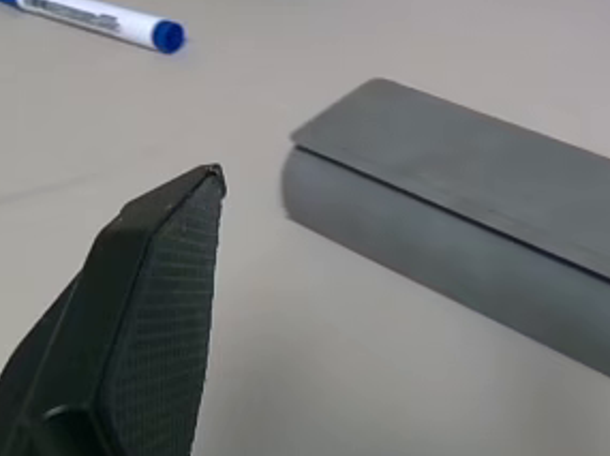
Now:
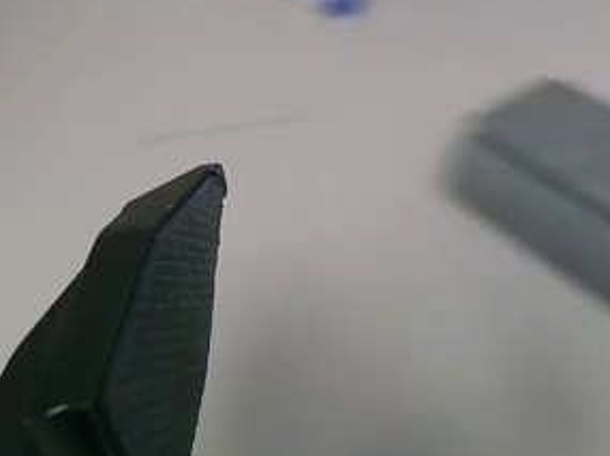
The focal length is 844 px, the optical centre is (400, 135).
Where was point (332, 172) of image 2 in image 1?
hidden
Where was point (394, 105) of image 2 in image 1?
[224, 136]
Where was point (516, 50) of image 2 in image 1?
[348, 60]
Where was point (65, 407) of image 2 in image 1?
on the gripper
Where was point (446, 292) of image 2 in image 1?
[286, 322]
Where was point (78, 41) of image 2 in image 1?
out of view
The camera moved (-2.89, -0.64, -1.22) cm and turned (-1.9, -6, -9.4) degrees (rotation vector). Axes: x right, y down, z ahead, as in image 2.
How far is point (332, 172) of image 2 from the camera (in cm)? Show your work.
In image 1: hidden, so can't triangulate
Depth: about 29.9 cm
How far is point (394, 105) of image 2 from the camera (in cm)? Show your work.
In image 1: (224, 136)
Lens distortion: small
Corrected for the turn = (224, 136) rotated by (1.9, 6, 9.4) degrees = (318, 87)
Parallax in x = 318 - 394 = -76 px
Pixels from centre = 318 - 400 = -82 px
Depth = (focal length * move right - pixels from centre * move ahead) / parallax = (844 * (-2.89) - (-82) * (-1.22)) / (-76) = (-2439.16 - 100.04) / (-76) = -2539.2 / (-76) = 33.4 cm
